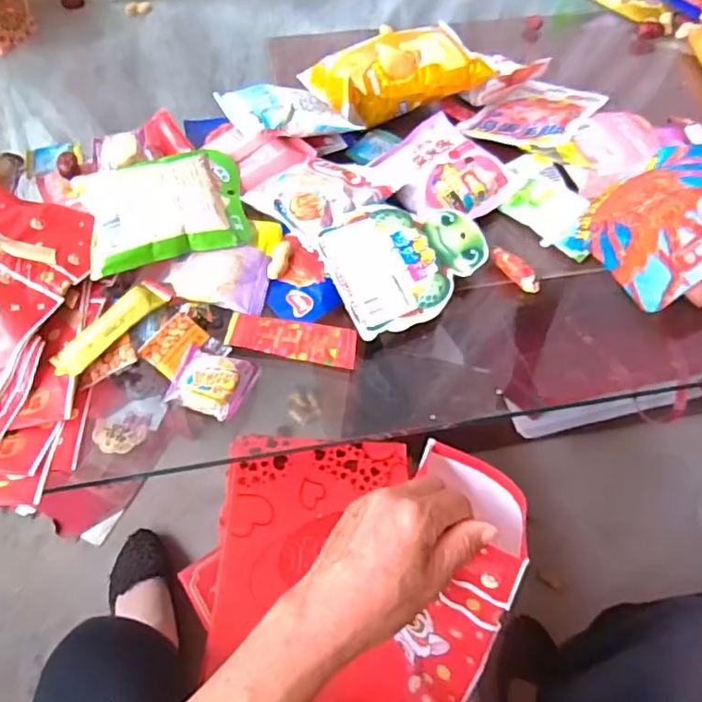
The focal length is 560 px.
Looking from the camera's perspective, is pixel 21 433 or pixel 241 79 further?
pixel 241 79

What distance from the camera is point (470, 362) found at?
35.63 inches

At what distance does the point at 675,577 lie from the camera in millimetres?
887

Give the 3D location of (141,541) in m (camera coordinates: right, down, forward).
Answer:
(-0.302, 0.269, 0.801)

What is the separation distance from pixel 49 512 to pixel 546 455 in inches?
32.80

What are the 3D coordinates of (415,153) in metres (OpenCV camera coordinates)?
(0.062, -0.202, 0.567)

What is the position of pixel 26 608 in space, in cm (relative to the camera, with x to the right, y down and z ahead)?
(-45.8, 35.7, 77.9)

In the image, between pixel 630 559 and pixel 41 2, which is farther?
pixel 630 559

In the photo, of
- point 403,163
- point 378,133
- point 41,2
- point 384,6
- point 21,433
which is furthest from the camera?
point 384,6

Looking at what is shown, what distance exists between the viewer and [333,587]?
345mm

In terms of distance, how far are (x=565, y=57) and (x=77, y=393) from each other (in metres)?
1.188

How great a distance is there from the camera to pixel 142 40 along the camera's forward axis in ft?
2.792

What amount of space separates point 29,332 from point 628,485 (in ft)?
3.088

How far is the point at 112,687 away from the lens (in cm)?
37.7

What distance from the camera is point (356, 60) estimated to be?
0.599 meters

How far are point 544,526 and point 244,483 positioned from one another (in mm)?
594

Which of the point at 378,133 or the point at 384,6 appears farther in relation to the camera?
the point at 384,6

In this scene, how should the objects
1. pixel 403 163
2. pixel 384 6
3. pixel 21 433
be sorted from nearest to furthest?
pixel 21 433 → pixel 403 163 → pixel 384 6

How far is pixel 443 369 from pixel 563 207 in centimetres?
39.7

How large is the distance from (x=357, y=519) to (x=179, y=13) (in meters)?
0.852

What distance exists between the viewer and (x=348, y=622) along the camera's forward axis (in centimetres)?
33.1

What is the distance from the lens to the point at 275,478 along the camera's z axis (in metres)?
0.619

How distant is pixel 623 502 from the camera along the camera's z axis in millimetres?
987
